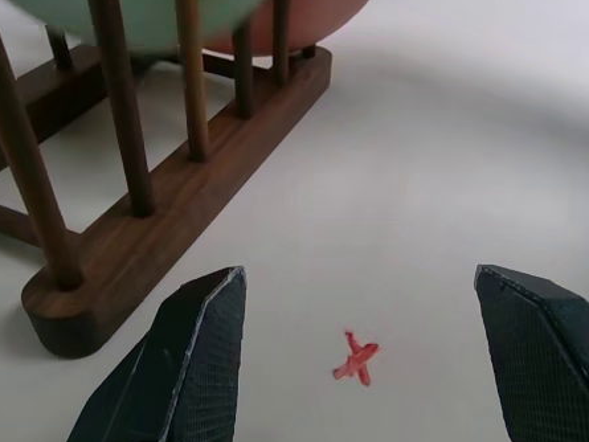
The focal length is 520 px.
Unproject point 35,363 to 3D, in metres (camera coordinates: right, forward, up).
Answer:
(-0.078, 0.157, -0.043)

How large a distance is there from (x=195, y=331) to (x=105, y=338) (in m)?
0.10

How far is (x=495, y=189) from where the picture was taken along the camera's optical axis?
9.40 inches

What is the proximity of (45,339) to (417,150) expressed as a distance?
0.608 feet

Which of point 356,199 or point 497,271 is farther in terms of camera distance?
point 356,199

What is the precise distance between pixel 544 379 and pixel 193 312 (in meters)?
0.05

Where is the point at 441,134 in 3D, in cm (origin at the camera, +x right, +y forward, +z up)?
(7.7, 27.2, 4.5)

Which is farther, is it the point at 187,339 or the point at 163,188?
the point at 163,188

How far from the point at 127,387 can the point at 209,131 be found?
0.17m

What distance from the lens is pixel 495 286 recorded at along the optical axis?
0.09 m

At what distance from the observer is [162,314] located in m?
0.08

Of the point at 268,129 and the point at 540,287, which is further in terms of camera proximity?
the point at 268,129

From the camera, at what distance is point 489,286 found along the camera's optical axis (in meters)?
0.10

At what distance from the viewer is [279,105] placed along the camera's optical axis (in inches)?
9.67

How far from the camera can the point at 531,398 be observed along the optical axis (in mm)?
76

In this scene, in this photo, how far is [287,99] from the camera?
251 millimetres

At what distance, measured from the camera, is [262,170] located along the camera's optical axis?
0.24 meters

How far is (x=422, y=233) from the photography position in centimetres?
21.2

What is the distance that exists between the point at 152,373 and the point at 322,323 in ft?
0.37

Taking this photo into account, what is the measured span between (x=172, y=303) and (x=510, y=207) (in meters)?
0.19

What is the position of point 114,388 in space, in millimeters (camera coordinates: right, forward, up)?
(-23, 67, -21)
